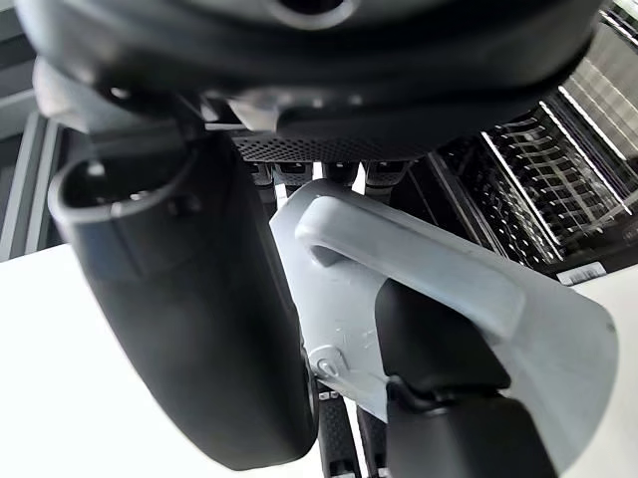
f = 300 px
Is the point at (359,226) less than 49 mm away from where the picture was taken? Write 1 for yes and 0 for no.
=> 0
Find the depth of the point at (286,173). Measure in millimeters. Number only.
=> 116
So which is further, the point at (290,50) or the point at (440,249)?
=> point at (440,249)
